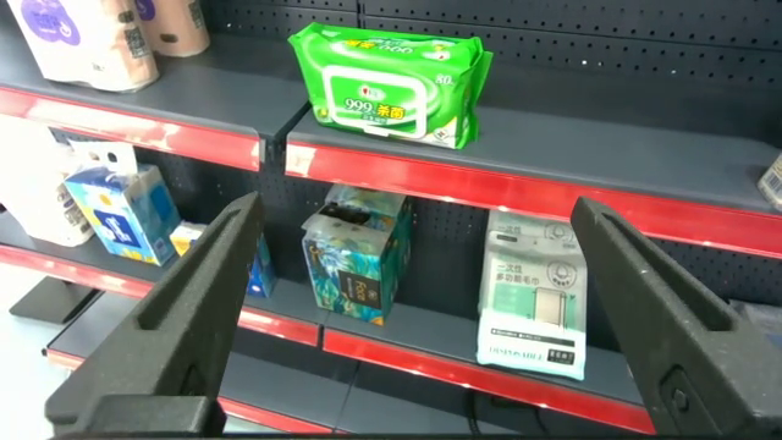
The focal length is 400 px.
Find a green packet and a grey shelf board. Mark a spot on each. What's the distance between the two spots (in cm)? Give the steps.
Green packet: pixel (395, 83), depth ~ 38.8 cm
Grey shelf board: pixel (661, 138), depth ~ 46.2 cm
Offset in the image plane ~ 30.9 cm
Depth offset = 46.2 - 38.8 = 7.4 cm
Total distance = sqrt(offset in the image plane**2 + depth offset**2) = sqrt(30.9**2 + 7.4**2) = 31.8 cm
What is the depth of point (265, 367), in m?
1.00
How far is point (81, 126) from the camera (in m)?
0.50
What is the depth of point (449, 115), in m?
0.40
